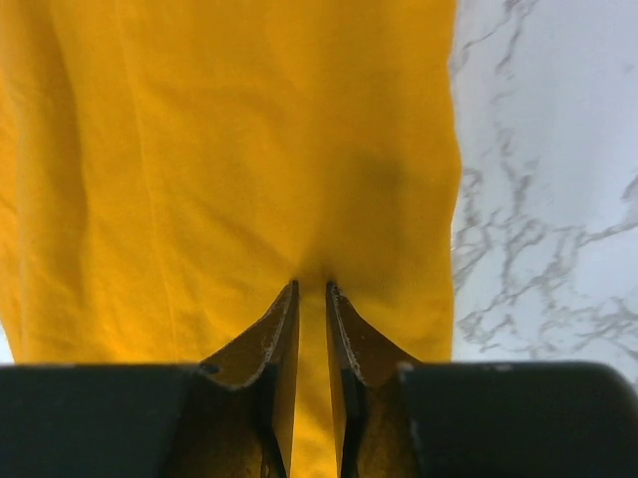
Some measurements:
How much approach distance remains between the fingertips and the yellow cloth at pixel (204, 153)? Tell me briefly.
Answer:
Something like 1.3 inches.
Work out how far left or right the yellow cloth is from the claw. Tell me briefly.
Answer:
Roughly 1.5 inches to the left for the yellow cloth.
